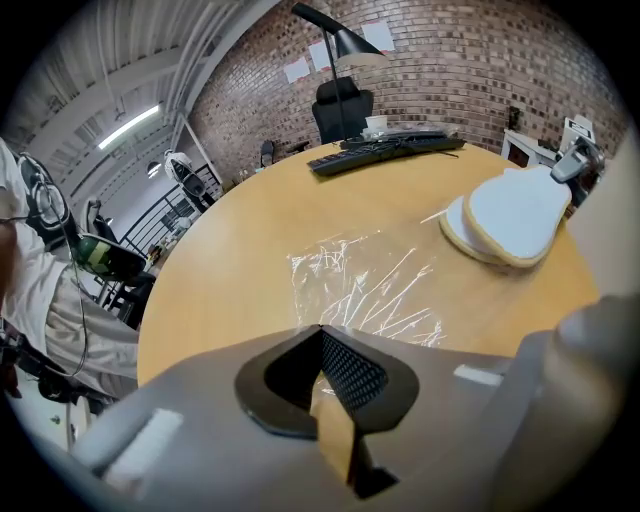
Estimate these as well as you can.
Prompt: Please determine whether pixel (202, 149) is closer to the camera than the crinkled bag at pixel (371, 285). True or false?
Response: False

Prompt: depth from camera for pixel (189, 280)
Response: 22.6 cm

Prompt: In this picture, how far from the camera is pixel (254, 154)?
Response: 231.5 cm

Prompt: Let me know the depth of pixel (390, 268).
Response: 13.2 cm

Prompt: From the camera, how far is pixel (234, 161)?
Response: 274.2 cm

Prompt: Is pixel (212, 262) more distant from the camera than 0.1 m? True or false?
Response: True

